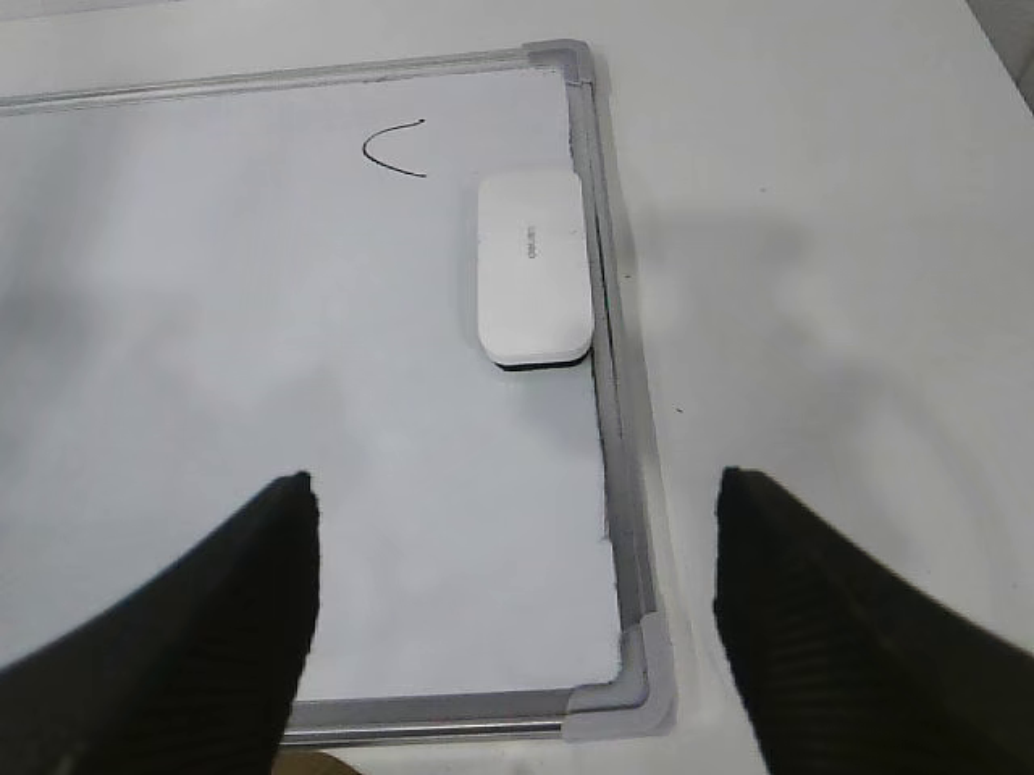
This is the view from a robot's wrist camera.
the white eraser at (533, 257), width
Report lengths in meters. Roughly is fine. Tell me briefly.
Around 0.06m, I'd say.
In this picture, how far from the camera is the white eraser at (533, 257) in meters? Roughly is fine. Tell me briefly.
Maybe 0.44m.
